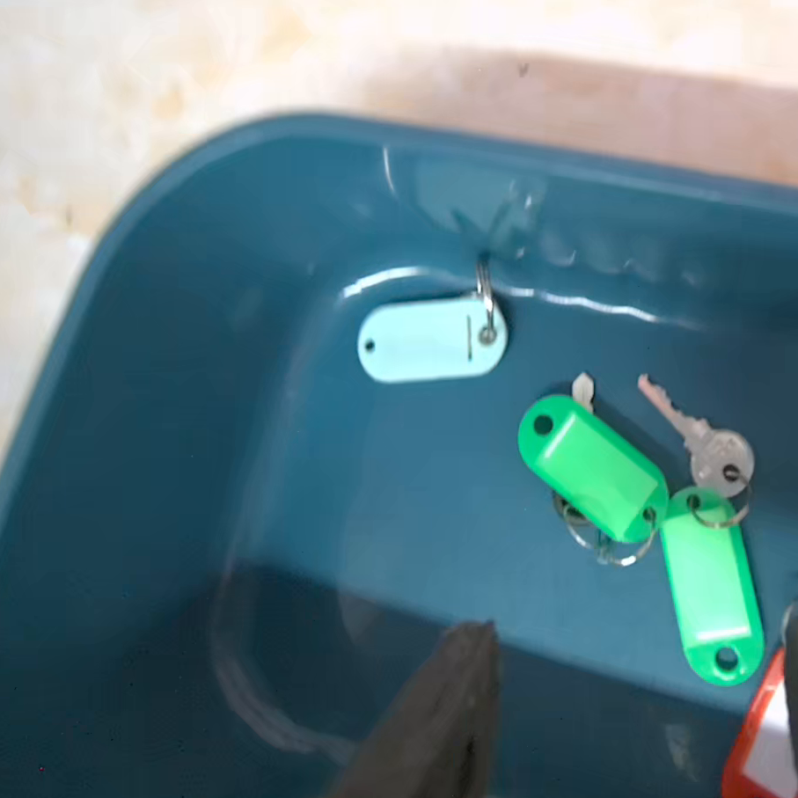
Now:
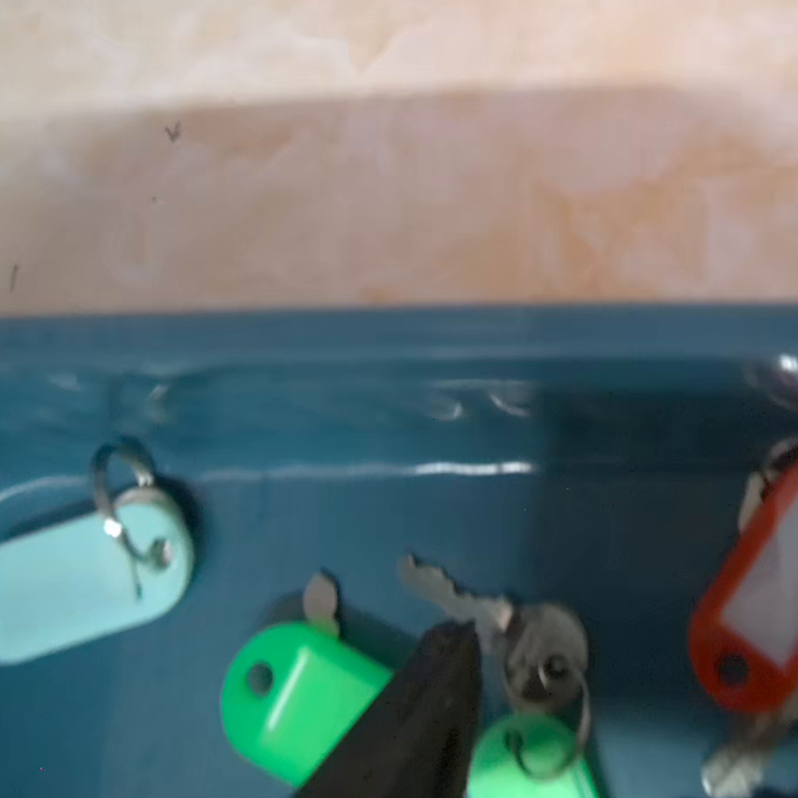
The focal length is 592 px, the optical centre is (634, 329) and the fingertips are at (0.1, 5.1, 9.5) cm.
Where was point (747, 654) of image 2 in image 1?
out of view
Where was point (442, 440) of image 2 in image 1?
[682, 303]
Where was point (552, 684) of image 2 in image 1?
[725, 481]
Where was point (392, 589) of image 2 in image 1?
[630, 395]
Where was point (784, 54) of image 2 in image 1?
out of view
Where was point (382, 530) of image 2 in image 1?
[628, 356]
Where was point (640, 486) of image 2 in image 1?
out of view
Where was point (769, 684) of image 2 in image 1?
out of view
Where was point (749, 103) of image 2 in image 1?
out of view
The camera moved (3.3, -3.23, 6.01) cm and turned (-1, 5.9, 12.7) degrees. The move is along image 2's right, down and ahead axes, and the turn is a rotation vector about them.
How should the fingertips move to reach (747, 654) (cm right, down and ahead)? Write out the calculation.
Same point in image 1: out of view, so can't triangulate
Depth ~ 11.0 cm
Right of the camera ~ 2.1 cm
Down from the camera ~ 5.6 cm
From the fingertips = (right, down, depth) - fingertips = (2.1, 5.6, 11.0) - (0.1, 5.1, 9.5) = (2.0, 0.5, 1.5) cm
Would the fingertips close on that exact spot? maybe
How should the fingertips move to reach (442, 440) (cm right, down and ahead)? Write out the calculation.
Same point in image 1: (682, 303)
Lens distortion: small
Without the rotation = (682, 303) rotated by (1, -5.9, -12.7) degrees = (613, 290)
Parallax in x = 613 - 442 = 171 px
Pixels from centre = 613 - 634 = -21 px
Depth = (focal length * move right - pixels from centre * move ahead) / parallax = (592 * 3.3 - (-21) * 6.01) / 171 = (1953.6 - (-126.21)) / 171 = 2079.81 / 171 = 12.2 cm
Right of the camera ~ -4.0 cm
Down from the camera ~ 2.1 cm
From the fingertips = (right, down, depth) - fingertips = (-4.0, 2.1, 12.2) - (0.1, 5.1, 9.5) = (-4.1, -3.0, 2.7) cm
Would the fingertips close on that exact spot? no
